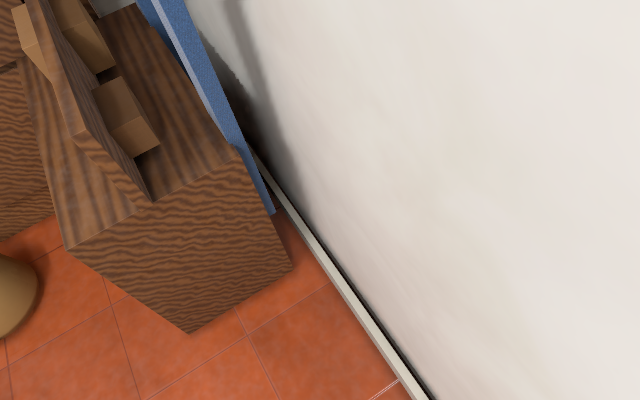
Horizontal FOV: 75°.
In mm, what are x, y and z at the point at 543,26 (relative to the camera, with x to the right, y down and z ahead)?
(172, -134, 320)

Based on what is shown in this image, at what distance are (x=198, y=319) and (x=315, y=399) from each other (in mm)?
597

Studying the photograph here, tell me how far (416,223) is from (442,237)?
79 mm

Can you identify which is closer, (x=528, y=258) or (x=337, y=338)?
(x=528, y=258)

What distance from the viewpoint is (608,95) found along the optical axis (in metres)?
0.303

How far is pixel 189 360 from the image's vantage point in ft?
5.874

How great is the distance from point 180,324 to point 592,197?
1.694 m

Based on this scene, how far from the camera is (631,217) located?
1.120ft

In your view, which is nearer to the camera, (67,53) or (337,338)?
(67,53)

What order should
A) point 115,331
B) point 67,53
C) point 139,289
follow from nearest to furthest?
1. point 67,53
2. point 139,289
3. point 115,331

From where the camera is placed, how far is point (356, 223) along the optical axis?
1.178 m

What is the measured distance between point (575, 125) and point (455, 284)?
1.543ft

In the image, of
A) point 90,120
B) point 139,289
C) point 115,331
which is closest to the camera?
point 90,120

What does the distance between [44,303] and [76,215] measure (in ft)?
3.776

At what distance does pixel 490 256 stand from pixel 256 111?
126.6 cm

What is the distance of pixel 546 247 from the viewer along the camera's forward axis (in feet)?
1.517

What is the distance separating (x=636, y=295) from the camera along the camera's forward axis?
1.252 feet

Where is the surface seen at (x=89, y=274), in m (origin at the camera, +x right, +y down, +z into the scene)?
(-1.164, 0.376, 2.099)

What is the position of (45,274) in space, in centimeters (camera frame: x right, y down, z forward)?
(-141.1, 38.3, 213.7)

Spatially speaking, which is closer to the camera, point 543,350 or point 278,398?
point 543,350

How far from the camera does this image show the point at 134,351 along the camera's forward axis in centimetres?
184.7

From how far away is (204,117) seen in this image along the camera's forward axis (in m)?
1.363

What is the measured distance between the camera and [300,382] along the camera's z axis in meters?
1.678
